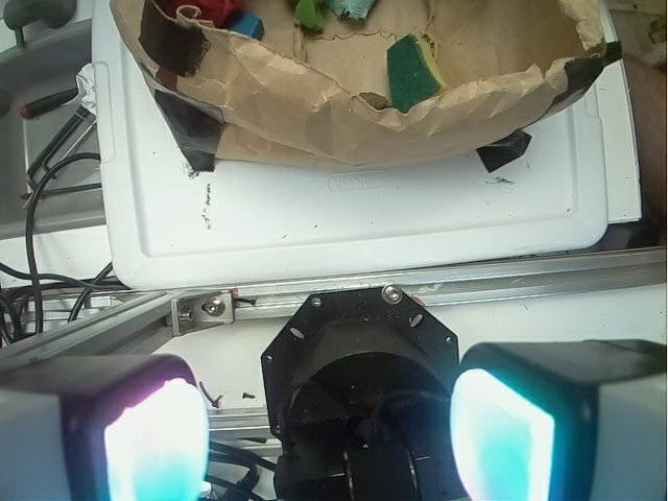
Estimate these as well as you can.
Less than 0.48m from the camera: is that where the white tray at pixel <365, 223> is? Answer yes or no.
Yes.

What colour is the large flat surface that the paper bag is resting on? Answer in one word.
White

Estimate, in the real 3D scene, the distance from the white tray at pixel <365, 223> to the aluminium rail at pixel <438, 283>. (in m)
About 0.077m apart.

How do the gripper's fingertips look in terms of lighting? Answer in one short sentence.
The fingertips glow brightly with coloured light and look overexposed.

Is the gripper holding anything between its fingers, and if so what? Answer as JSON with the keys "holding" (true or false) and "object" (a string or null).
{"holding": false, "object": null}

